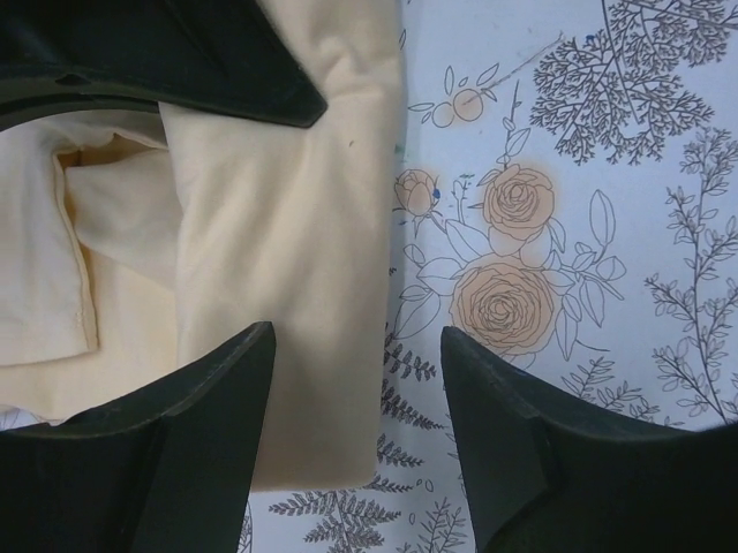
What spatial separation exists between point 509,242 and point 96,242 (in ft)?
0.63

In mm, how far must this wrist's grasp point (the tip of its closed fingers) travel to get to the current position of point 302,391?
32

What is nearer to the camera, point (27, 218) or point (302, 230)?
point (302, 230)

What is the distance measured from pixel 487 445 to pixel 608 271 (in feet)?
0.33

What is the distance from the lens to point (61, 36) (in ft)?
0.43

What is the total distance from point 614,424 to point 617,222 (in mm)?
117

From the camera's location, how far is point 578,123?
0.17 metres

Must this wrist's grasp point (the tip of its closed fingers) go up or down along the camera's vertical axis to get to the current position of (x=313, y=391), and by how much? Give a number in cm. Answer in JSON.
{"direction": "down", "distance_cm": 2.2}

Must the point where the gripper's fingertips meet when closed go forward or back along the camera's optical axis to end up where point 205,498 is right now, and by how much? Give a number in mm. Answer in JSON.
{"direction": "back", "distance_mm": 62}

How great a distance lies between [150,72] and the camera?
143 mm

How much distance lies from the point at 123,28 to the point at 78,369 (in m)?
0.17

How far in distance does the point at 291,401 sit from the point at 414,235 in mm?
81

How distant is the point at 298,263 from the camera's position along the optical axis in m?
0.16

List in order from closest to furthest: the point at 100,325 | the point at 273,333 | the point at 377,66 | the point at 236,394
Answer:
the point at 236,394
the point at 273,333
the point at 377,66
the point at 100,325

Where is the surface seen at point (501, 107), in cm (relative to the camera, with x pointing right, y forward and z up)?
(5.4, 17.3, 6.7)

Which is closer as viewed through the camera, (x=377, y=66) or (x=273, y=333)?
(x=273, y=333)

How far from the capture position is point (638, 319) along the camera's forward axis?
0.537ft

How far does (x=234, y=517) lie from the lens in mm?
108

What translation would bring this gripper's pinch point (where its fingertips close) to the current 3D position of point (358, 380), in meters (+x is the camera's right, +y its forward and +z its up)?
(0.001, 0.019, -0.019)

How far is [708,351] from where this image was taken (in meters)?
0.16

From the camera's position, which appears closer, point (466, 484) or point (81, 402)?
point (466, 484)

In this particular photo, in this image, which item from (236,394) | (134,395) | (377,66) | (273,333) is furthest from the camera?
(377,66)

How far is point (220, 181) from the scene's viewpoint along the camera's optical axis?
0.528 feet

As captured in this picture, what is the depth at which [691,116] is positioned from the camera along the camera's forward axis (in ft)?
0.51

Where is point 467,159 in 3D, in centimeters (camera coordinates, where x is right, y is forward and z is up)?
(4.2, 17.7, 4.8)

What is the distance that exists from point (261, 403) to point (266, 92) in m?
0.10

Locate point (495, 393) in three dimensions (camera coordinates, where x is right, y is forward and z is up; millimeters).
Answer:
(27, 91, -23)
